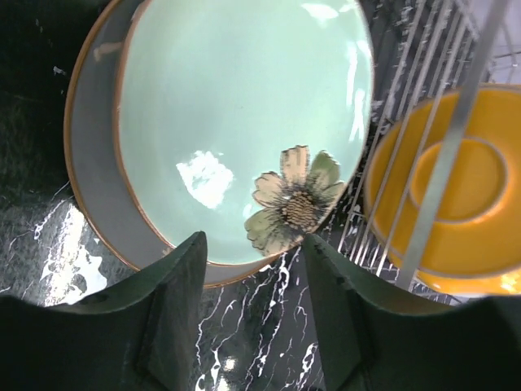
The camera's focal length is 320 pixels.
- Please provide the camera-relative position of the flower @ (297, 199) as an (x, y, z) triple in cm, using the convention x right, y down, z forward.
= [2.9, 0.1, 25.7]
